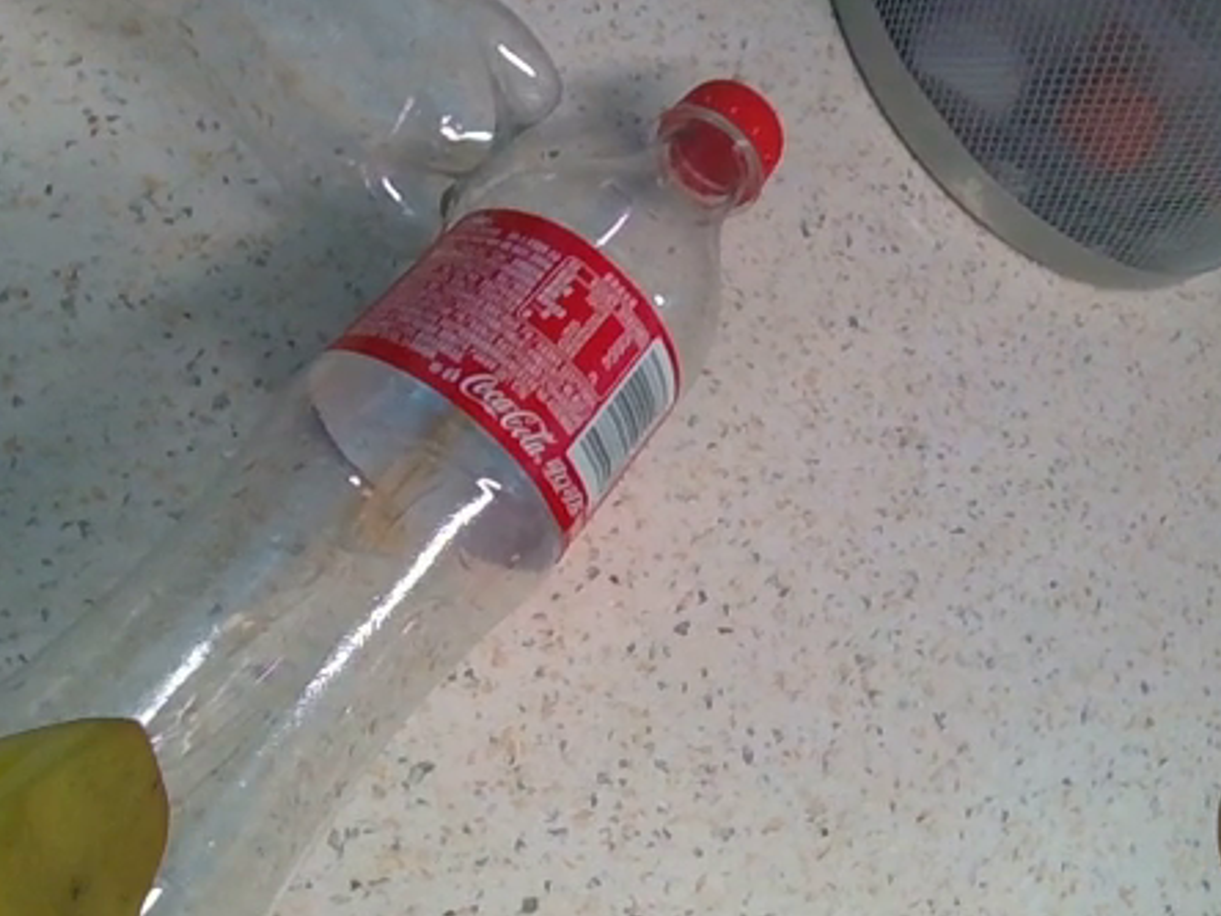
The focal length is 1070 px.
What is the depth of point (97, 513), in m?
0.212
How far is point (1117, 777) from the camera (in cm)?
30.9
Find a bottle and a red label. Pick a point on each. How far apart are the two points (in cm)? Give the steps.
Bottle: at (438, 455), depth: about 18.4 cm
Red label: at (518, 323), depth: about 19.9 cm
Offset across the image: about 2.6 cm
Depth offset = 19.9 - 18.4 = 1.5 cm
Distance = sqrt(offset across the image^2 + depth offset^2) = sqrt(2.6^2 + 1.5^2) = 3.0 cm
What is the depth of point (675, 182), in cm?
24.6
